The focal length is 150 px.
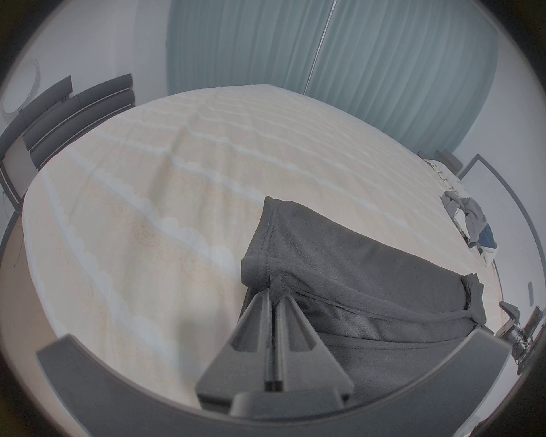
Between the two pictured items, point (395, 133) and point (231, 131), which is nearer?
point (231, 131)

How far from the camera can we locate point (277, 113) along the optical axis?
14.05 inches

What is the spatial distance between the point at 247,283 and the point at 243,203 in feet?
0.25

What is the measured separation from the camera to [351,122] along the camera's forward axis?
1.968ft

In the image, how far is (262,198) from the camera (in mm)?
151

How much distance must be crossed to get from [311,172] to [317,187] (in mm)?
33

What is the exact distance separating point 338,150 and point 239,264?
311 mm

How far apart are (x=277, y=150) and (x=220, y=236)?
0.545ft

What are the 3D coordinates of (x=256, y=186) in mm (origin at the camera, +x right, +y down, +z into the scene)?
(-18, -36, 160)

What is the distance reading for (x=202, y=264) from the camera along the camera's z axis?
9.9 centimetres

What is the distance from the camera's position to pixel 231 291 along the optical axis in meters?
0.09

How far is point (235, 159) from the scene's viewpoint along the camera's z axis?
181mm

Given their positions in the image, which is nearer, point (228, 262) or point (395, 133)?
point (228, 262)

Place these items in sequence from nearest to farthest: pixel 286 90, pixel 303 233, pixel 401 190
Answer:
1. pixel 303 233
2. pixel 401 190
3. pixel 286 90

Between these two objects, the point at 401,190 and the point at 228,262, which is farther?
the point at 401,190

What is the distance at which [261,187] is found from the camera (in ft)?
0.53

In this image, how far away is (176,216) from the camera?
117 millimetres

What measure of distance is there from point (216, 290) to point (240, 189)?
0.10m

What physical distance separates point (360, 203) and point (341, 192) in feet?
0.10

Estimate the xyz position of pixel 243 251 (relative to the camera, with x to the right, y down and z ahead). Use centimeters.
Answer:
(-2.3, 2.6, 11.3)

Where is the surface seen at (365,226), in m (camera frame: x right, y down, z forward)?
(0.116, 0.010, 0.165)

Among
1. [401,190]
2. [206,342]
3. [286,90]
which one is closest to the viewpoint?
[206,342]

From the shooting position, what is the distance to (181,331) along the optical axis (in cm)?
7.0
